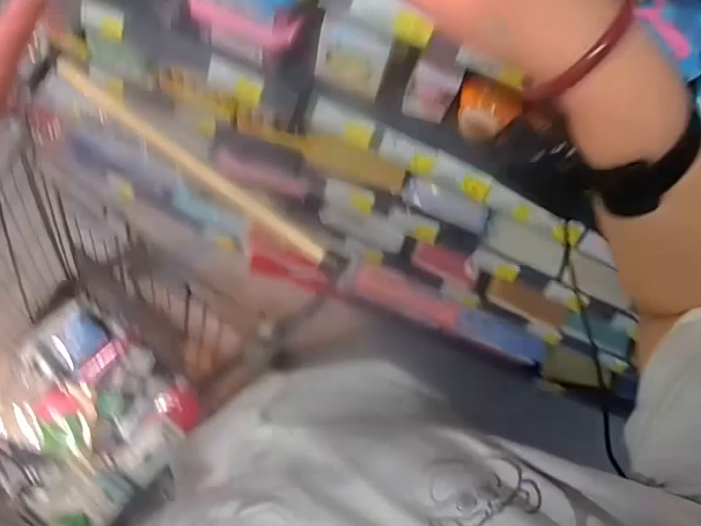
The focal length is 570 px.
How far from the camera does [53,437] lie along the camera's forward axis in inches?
36.42

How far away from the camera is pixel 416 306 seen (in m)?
1.337

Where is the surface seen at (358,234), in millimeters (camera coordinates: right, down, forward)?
(16, -57, 1167)

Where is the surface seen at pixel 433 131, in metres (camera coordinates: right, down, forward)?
(0.117, -0.183, 0.779)

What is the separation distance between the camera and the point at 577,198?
0.957ft

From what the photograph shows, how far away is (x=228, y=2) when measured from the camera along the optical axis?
0.612 m

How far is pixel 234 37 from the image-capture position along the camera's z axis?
26.34 inches

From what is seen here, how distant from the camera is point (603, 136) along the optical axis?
0.232 metres

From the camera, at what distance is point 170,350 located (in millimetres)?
1051

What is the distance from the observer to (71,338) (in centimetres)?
100.8

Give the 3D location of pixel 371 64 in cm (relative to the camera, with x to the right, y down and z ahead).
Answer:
(2.7, -24.4, 67.3)

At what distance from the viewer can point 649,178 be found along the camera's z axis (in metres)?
0.246
